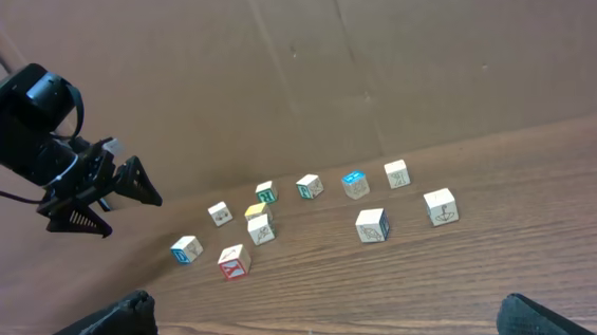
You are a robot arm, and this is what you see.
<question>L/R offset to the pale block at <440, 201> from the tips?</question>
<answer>11.9 cm to the right or so.</answer>
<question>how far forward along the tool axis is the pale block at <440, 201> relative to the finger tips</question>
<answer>The pale block at <440, 201> is 28.1 cm ahead.</answer>
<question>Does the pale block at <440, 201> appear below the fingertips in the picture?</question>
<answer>No.</answer>
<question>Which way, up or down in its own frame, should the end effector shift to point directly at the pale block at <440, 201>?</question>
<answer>Move down.</answer>
